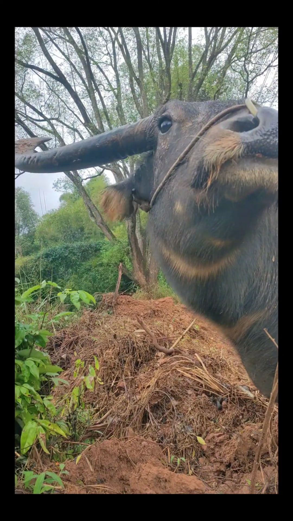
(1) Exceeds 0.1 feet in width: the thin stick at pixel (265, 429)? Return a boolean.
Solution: False
